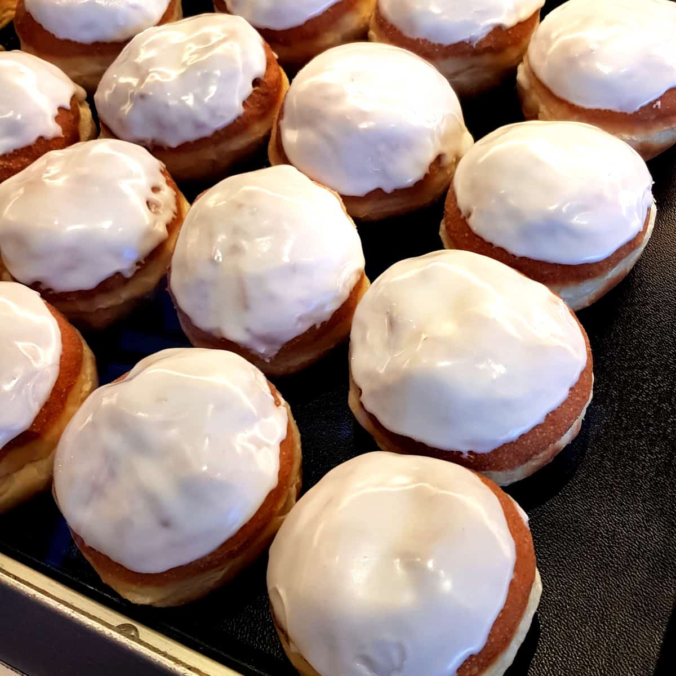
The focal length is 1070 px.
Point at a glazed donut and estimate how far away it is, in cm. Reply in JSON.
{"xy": [178, 474], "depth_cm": 35.0}
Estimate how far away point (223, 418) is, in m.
0.36
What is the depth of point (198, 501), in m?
0.35
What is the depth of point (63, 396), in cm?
39.4
